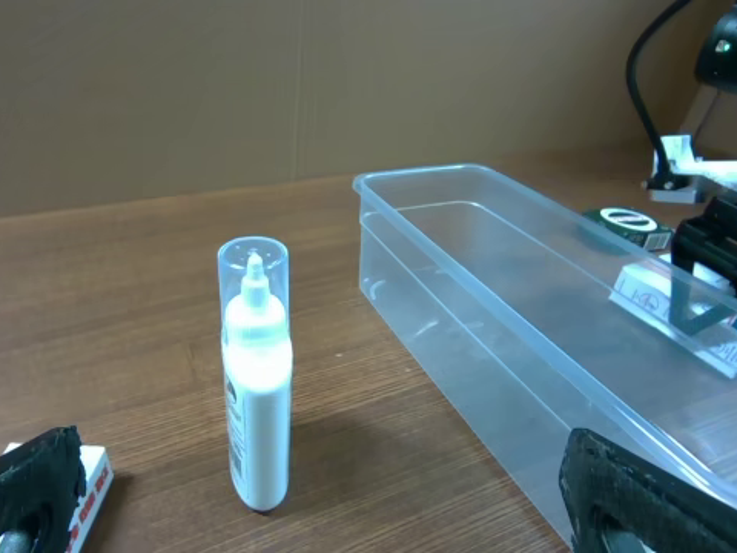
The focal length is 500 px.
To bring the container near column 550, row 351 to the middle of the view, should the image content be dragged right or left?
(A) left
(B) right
(A) left

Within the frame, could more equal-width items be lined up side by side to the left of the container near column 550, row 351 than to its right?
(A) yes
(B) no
(A) yes

